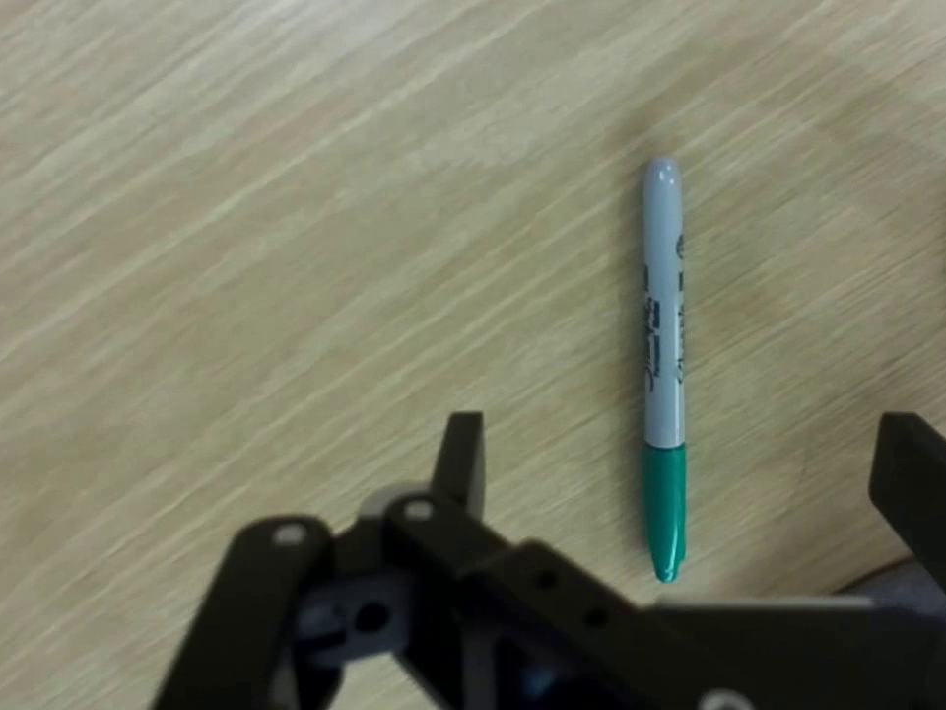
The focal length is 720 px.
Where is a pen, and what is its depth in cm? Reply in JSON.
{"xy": [664, 203], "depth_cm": 19.9}
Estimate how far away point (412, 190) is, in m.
0.198
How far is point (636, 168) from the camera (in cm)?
20.3
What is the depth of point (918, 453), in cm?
14.1
